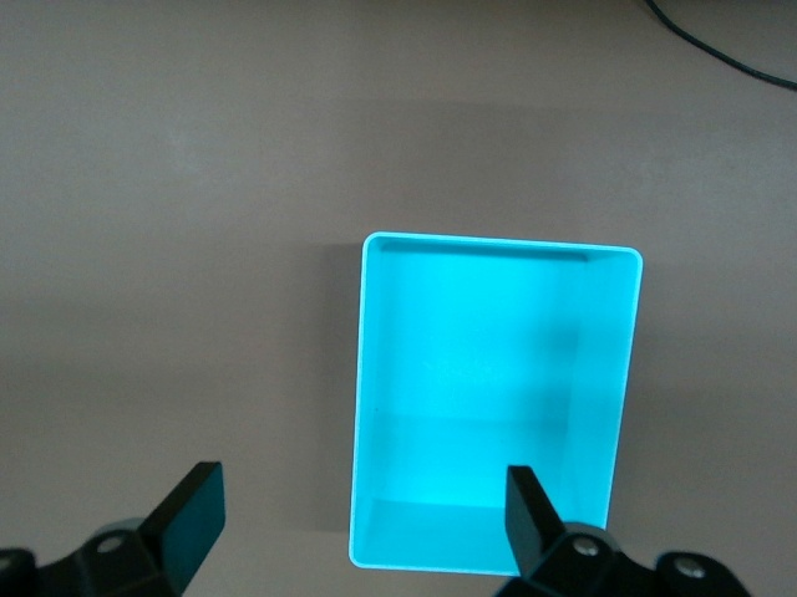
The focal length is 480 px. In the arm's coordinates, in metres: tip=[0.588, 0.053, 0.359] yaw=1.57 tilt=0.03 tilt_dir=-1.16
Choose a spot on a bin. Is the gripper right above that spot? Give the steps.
Bin: at (492, 398)
Spot straight below the gripper: (396, 314)
Gap right in the picture ~ 0.105 m
Gap up in the picture ~ -0.096 m
Picture right, in the arm's axes = (cos(yaw), sin(yaw)) = (cos(1.57), sin(1.57)) = (0.001, 1.000)
Picture up, in the arm's axes = (-sin(yaw), cos(yaw)) = (-1.000, 0.001)
Move = gap right * picture right + gap up * picture up = 0.105 * (0.001, 1.000) + (-0.096) * (-1.000, 0.001) = (0.096, 0.105) m
Target = tip + move = (0.588, 0.053) + (0.096, 0.105) = (0.684, 0.158) m
Distance to move = sqrt(0.096**2 + 0.105**2) = 0.142 m
Lined up (within 0.02 m)? 0.142 >= 0.02, so no
